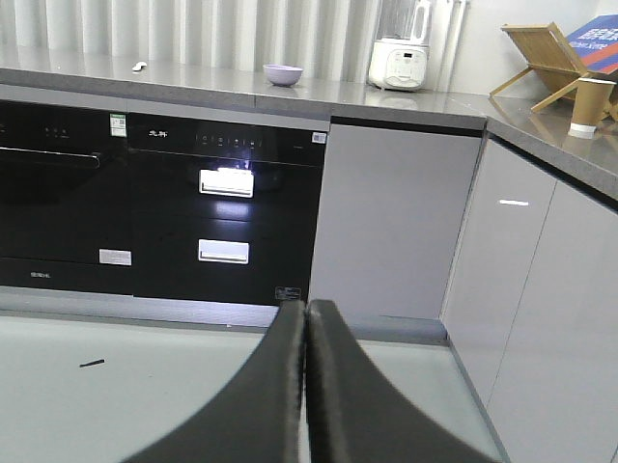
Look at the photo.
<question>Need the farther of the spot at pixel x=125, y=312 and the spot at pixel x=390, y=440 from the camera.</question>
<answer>The spot at pixel x=125, y=312.</answer>
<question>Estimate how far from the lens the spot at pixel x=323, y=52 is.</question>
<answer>Around 6.5 ft.</answer>
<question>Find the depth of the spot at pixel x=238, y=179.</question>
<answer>Around 4.9 ft.</answer>
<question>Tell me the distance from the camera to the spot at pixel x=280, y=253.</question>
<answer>Around 5.2 ft.</answer>
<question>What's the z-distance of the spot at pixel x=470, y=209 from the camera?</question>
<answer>Around 4.9 ft.</answer>
